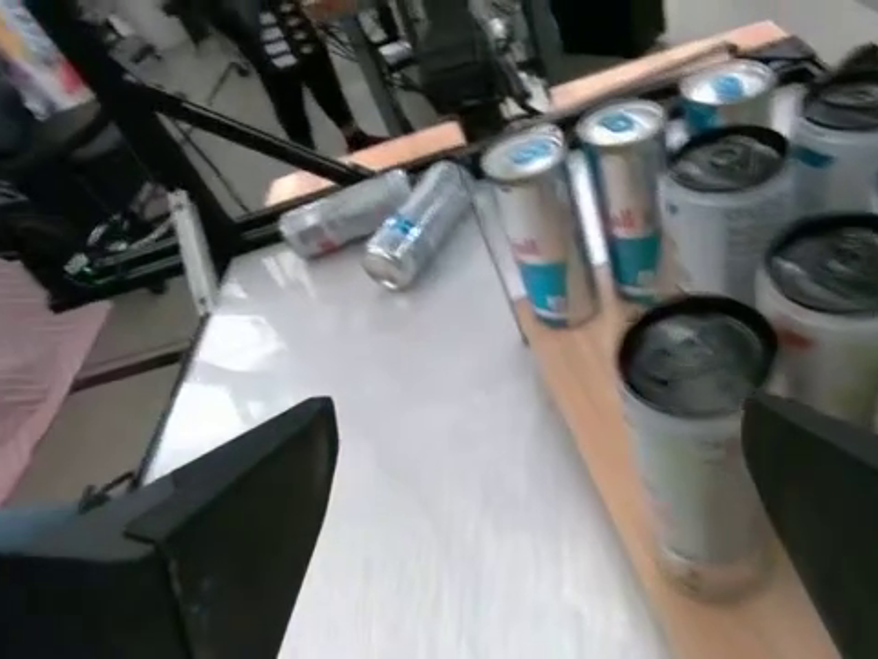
### Hand placement for shoving the white canned beverage located at (851, 277) toward the gripper: right or left side of it, from the camera's view?
right

### Should a hand pushing the white canned beverage located at (851, 277) toward the gripper rest on its left side, camera's view?
no

